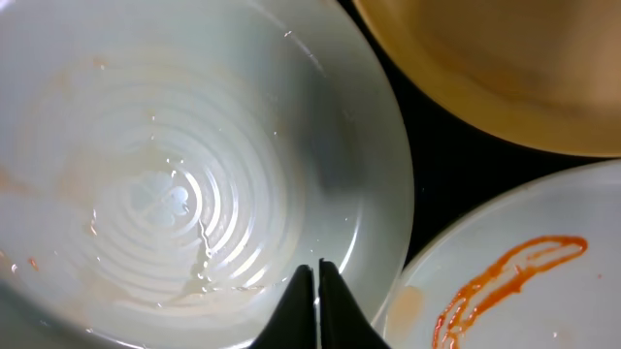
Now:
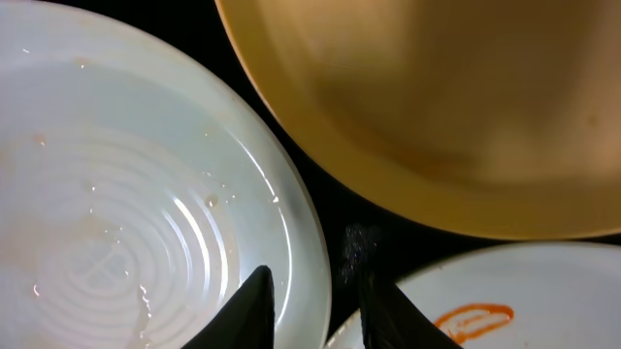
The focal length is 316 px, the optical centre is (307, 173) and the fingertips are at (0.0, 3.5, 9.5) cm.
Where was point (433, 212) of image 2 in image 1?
[521, 132]
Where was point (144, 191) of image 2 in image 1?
[208, 119]
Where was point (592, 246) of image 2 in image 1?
out of view
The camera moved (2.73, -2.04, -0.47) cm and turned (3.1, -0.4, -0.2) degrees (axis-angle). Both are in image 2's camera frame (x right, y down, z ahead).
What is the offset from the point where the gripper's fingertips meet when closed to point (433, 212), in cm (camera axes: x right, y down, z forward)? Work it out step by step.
In image 1: (521, 132)
Lens distortion: small
Without the rotation = (521, 132) rotated by (-3.1, 0.4, 0.2) degrees = (523, 150)
Shift in x = 523 - 433 = 90 px
Pixels from centre = 523 - 307 = 216 px
Depth = (focal length × move right - pixels from centre × move ahead) / shift = (316 × 2.73 - 216 × (-0.47)) / 90 = (862.68 - (-101.52)) / 90 = 964.2 / 90 = 10.7 cm
Right of the camera = (x - centre x) × depth / focal length = (433 - 307) × 10.7 / 316 = 4.3 cm
Down from the camera = (y - centre y) × depth / focal length = (212 - 173) × 10.7 / 316 = 1.3 cm
Offset = (right, down, depth) - fingertips = (4.3, 1.3, 10.7) - (0.0, 3.5, 9.5) = (4.3, -2.2, 1.2) cm
Between the fingers? no
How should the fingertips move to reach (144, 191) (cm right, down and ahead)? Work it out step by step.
In image 1: (208, 119)
Lens distortion: small
Without the rotation = (208, 119) rotated by (-3.1, 0.4, 0.2) degrees = (211, 136)
Shift in x = 211 - 144 = 67 px
Pixels from centre = 211 - 307 = -96 px
Depth = (focal length × move right - pixels from centre × move ahead) / shift = (316 × 2.73 - (-96) × (-0.47)) / 67 = (862.68 - 45.12) / 67 = 817.56 / 67 = 12.2 cm
Right of the camera = (x - centre x) × depth / focal length = (144 - 307) × 12.2 / 316 = -6.3 cm
Down from the camera = (y - centre y) × depth / focal length = (191 - 173) × 12.2 / 316 = 0.7 cm
Offset = (right, down, depth) - fingertips = (-6.3, 0.7, 12.2) - (0.0, 3.5, 9.5) = (-6.3, -2.8, 2.7) cm
Between the fingers? no
